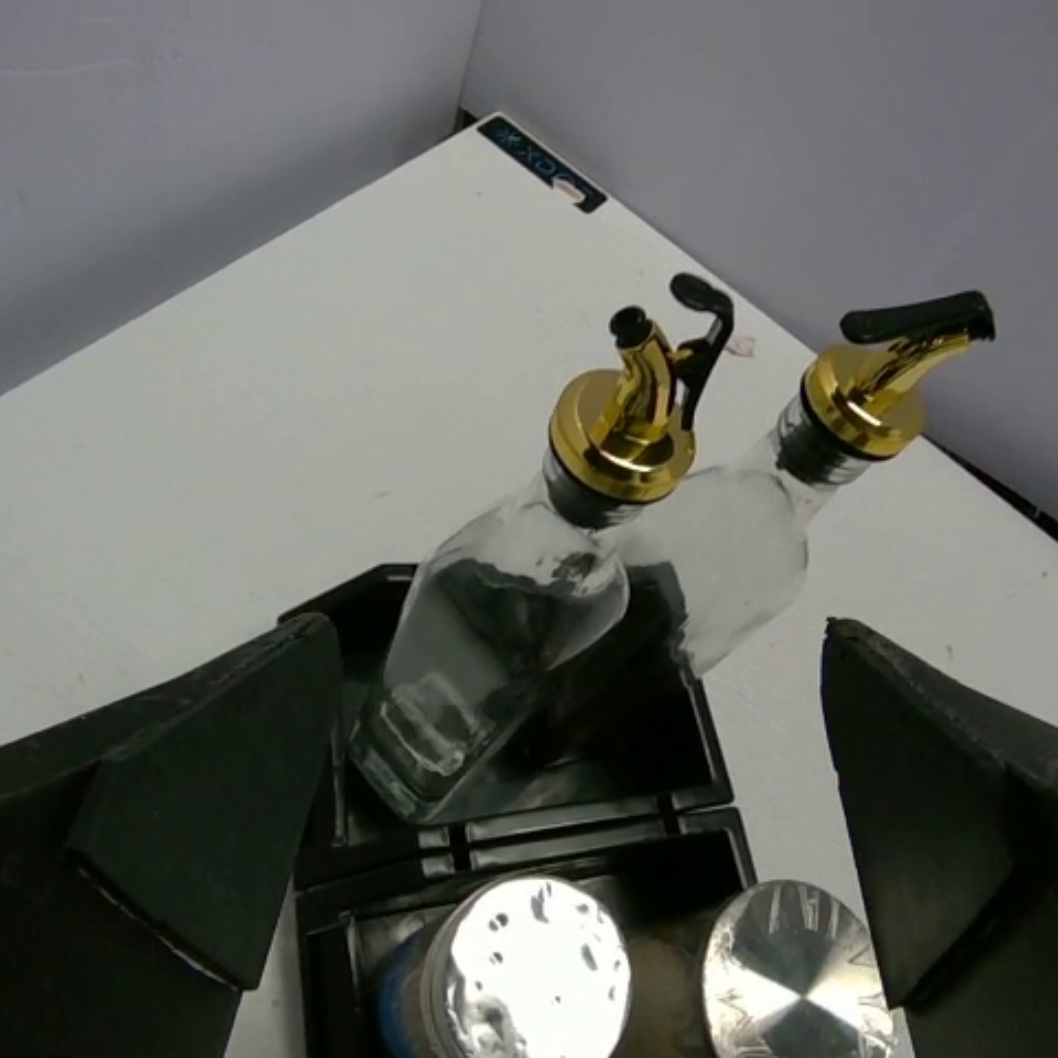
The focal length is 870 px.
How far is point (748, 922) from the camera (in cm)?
26.9
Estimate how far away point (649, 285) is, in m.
0.647
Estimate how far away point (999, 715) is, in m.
0.097
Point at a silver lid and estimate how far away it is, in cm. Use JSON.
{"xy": [527, 964], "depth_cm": 24.9}
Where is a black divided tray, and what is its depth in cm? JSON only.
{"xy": [655, 869], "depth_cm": 37.5}
